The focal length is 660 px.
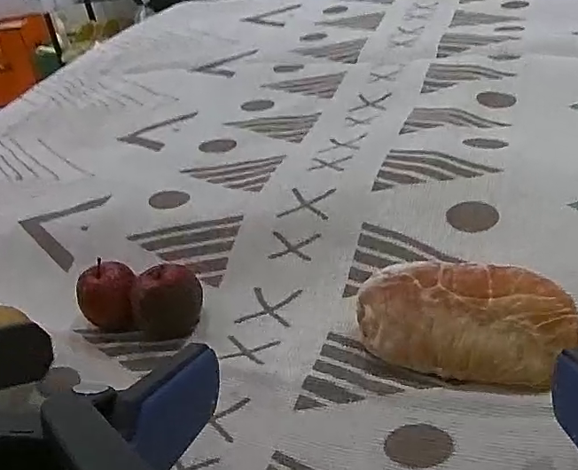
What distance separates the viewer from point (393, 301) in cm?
19.7

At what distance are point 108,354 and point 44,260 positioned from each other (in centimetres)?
7.2

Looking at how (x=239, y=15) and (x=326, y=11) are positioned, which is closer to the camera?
(x=326, y=11)

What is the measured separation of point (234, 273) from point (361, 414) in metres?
0.081

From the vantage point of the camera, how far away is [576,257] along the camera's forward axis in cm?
20.6

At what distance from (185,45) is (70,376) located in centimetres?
29.9

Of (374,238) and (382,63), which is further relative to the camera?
(382,63)

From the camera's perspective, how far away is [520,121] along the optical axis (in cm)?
27.8

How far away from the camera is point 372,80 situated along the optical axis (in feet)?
1.128

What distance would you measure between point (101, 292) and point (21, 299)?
57 millimetres

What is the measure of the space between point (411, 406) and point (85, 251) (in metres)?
0.157

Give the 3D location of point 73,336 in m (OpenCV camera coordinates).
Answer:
(-0.081, 0.038, 0.237)

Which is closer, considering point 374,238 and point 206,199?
point 374,238

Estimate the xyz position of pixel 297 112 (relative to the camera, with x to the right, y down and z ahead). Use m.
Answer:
(0.004, -0.062, 0.334)

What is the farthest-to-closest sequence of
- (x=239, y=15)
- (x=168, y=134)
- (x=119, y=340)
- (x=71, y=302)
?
(x=239, y=15), (x=168, y=134), (x=71, y=302), (x=119, y=340)

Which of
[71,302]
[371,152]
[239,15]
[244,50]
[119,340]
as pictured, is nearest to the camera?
[119,340]

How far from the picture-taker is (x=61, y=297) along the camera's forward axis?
10.11 inches

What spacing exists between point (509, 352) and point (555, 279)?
3.9 centimetres

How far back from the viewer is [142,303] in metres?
0.221

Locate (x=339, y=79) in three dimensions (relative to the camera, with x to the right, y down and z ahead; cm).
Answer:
(2.7, -8.5, 35.6)

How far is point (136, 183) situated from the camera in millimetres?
301

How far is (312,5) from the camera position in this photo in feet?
1.546

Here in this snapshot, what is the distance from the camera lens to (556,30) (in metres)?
0.353
